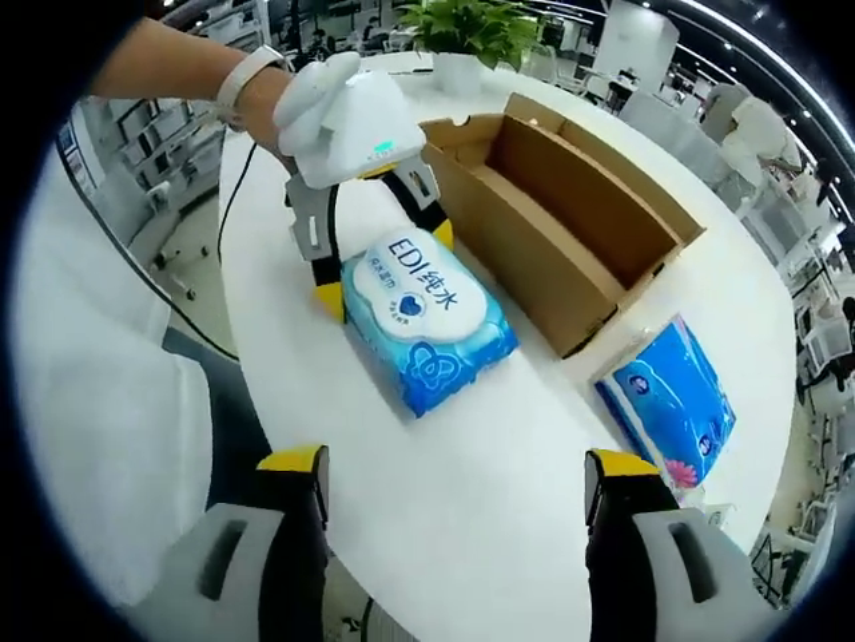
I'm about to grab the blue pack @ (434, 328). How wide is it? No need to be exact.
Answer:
9 centimeters
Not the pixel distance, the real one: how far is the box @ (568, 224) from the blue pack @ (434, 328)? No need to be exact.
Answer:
25 centimeters
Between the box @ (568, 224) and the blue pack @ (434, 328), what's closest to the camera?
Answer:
The blue pack
